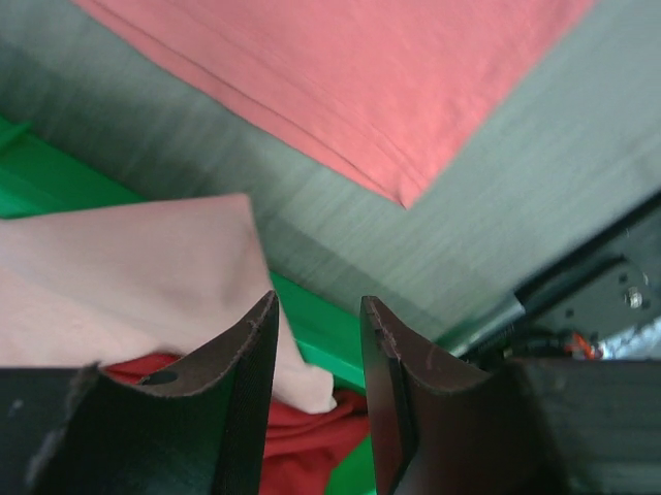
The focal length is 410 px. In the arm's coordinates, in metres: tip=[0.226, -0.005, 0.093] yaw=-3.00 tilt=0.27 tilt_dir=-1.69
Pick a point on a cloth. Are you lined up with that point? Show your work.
Cloth: at (375, 87)
Going straight down, the gripper lands at: (312, 193)
Offset right in the picture ≈ 0.030 m
Offset up in the picture ≈ 0.055 m
Picture right, in the arm's axes = (cos(yaw), sin(yaw)) = (cos(-3.00), sin(-3.00)) = (-0.990, -0.141)
Picture up, in the arm's axes = (-sin(yaw), cos(yaw)) = (0.141, -0.990)
Move = offset right × picture right + offset up × picture up = 0.030 × (-0.990, -0.141) + 0.055 × (0.141, -0.990) = (-0.022, -0.059) m
Goal = tip + move = (0.226, -0.005) + (-0.022, -0.059) = (0.204, -0.064) m
Distance to move = √((-0.022)² + (-0.059)²) = 0.063 m
Lined up (within 0.02 m)? 0.063 ≥ 0.02, so no
